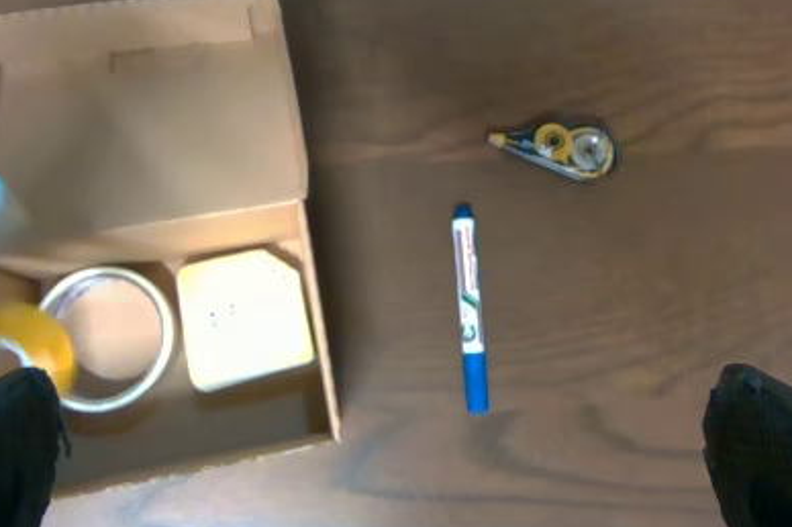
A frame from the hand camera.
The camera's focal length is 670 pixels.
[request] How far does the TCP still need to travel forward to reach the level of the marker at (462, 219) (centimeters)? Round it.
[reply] 35 cm
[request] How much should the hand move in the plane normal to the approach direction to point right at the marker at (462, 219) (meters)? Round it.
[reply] right: 0.06 m and down: 0.15 m
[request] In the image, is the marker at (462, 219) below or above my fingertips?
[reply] above
